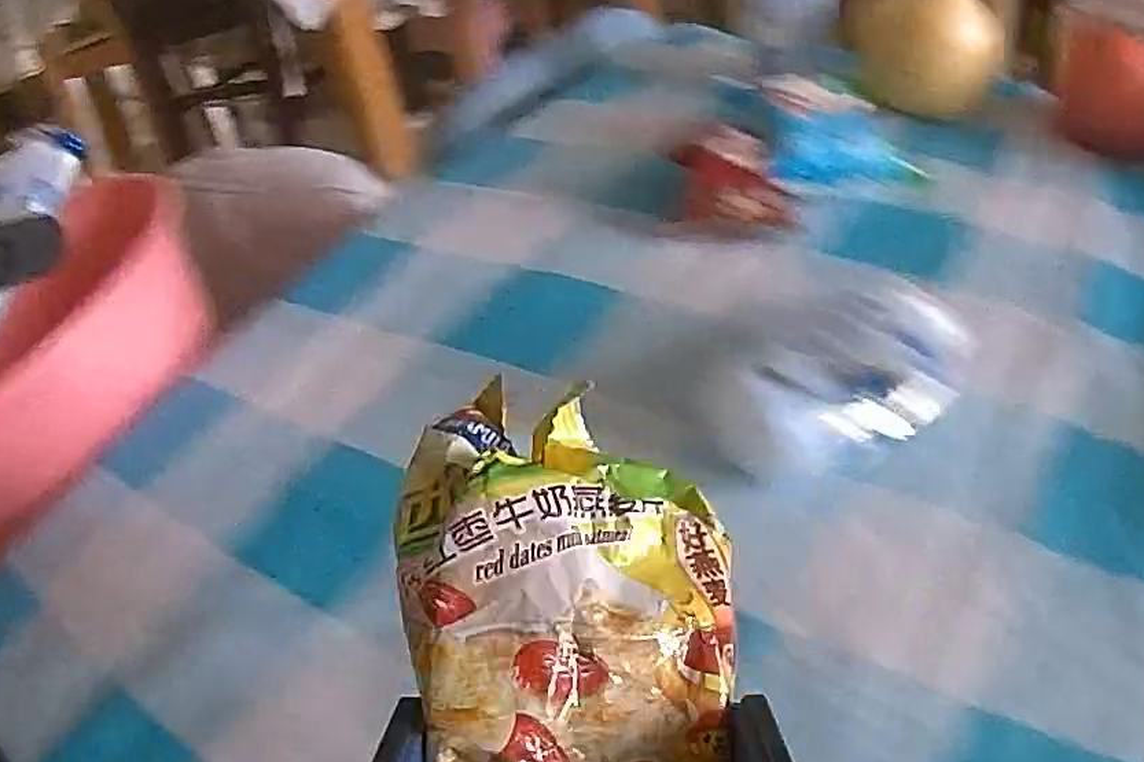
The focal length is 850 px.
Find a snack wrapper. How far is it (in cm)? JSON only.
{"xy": [567, 575], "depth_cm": 11.1}
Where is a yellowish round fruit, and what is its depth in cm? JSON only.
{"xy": [933, 43], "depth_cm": 36.8}
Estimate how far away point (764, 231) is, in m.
0.34
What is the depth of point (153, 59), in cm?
134.1
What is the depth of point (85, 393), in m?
0.30
